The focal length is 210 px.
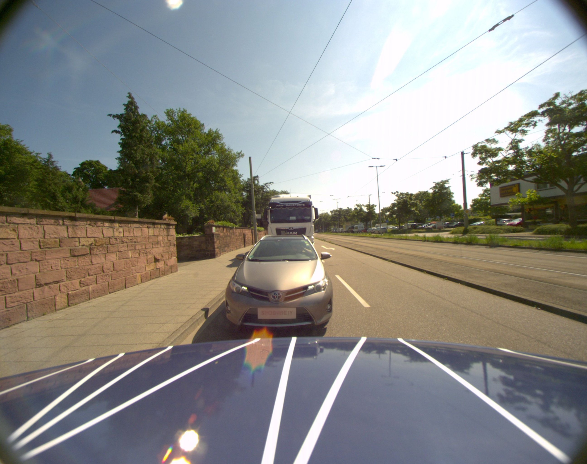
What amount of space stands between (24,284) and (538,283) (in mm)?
11065

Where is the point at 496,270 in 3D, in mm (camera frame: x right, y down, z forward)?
(6719, 1214, 6850)

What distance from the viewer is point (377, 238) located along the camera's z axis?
88.7 feet

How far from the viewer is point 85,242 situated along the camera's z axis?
4.62 m

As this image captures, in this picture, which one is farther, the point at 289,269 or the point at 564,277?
the point at 564,277

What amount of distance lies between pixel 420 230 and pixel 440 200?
6926 mm

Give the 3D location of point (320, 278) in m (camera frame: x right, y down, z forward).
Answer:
(0.42, 0.74, 3.44)

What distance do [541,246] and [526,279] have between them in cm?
665

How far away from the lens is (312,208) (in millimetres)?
10887

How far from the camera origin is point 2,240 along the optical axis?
3.31 m

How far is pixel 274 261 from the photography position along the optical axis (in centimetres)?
511

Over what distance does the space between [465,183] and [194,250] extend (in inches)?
1253

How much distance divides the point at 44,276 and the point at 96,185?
2724 inches

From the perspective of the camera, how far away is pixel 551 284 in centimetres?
510

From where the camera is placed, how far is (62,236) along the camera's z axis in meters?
4.19

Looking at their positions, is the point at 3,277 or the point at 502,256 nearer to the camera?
the point at 3,277

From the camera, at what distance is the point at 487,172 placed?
61.0ft

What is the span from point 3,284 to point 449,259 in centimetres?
1313

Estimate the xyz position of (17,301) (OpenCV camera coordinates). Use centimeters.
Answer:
(-465, 113, 346)

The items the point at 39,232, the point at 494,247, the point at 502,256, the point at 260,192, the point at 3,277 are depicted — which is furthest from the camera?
the point at 260,192

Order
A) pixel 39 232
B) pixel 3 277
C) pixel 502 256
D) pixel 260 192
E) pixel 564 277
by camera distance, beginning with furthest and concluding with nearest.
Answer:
1. pixel 260 192
2. pixel 502 256
3. pixel 564 277
4. pixel 39 232
5. pixel 3 277

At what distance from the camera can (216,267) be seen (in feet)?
32.2

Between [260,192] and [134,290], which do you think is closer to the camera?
[134,290]
